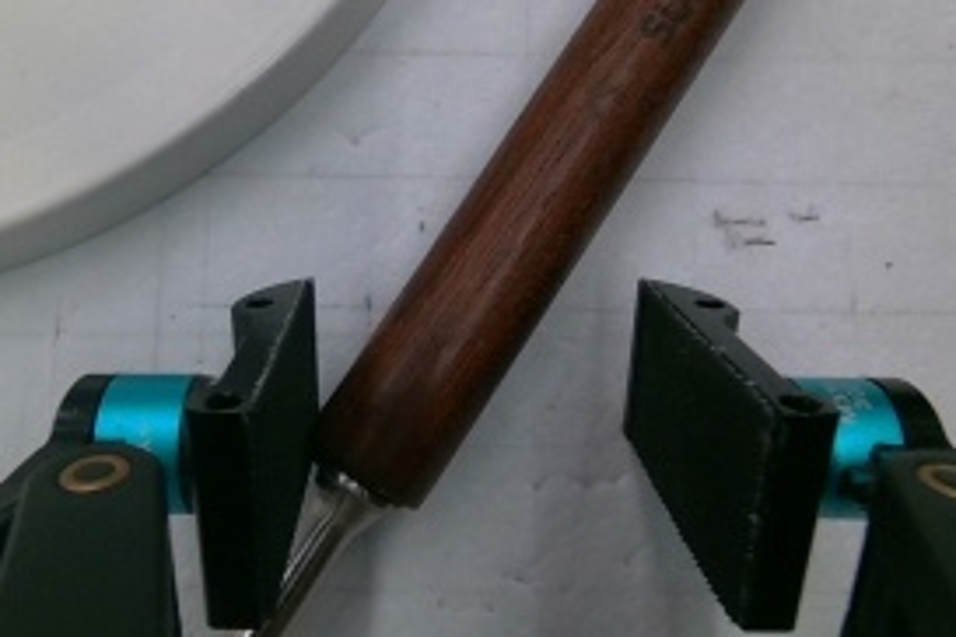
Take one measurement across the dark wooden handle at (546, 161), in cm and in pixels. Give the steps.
True size ~ 1.6 cm
Edges: (509, 137), (612, 204)
Apparent size = sqrt((612 - 509)**2 + (204 - 137)**2) = 123 px
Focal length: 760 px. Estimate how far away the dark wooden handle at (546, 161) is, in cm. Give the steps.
Depth = focal length * true size / apparent size = 760 * 1.6 / 123 = 9.9 cm
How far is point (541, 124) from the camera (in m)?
0.10
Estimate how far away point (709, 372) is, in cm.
7.6
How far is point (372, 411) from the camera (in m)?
0.09
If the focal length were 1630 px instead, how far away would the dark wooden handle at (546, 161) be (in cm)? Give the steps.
Depth = focal length * true size / apparent size = 1630 * 1.6 / 123 = 21.2 cm
